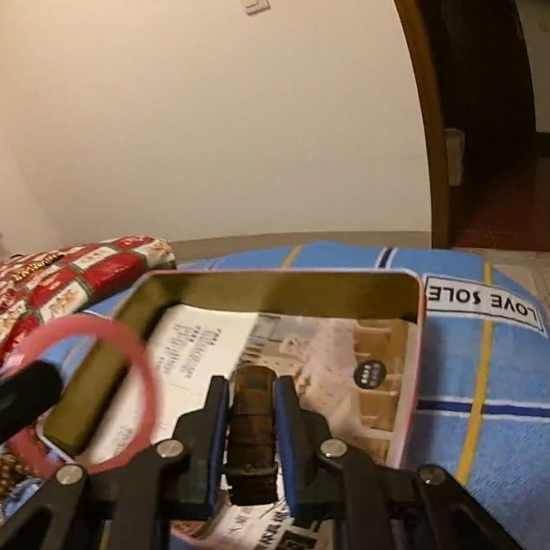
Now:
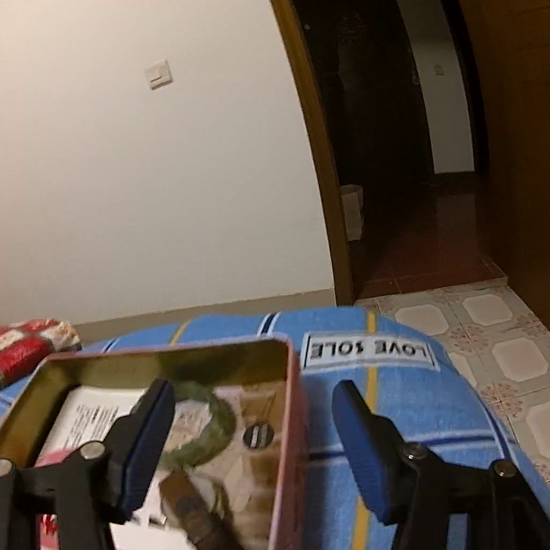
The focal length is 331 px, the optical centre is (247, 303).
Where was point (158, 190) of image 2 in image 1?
[257, 114]
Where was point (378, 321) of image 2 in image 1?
[493, 274]
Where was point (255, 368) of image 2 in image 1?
[372, 302]
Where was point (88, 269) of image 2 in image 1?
[182, 189]
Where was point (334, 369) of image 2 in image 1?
[451, 316]
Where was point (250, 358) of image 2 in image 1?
[369, 291]
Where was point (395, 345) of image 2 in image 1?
[509, 303]
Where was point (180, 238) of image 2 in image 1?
[279, 164]
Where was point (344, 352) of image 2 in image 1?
[461, 300]
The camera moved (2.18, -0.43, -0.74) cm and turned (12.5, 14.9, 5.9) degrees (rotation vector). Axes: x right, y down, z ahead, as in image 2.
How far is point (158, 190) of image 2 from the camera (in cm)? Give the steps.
Same point in image 1: (257, 114)
Lens distortion: too large to triangulate
Estimated depth ≈ 113.3 cm
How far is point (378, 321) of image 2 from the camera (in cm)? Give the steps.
Same point in image 1: (493, 274)
Lens distortion: too large to triangulate
Estimated depth ≈ 23.1 cm
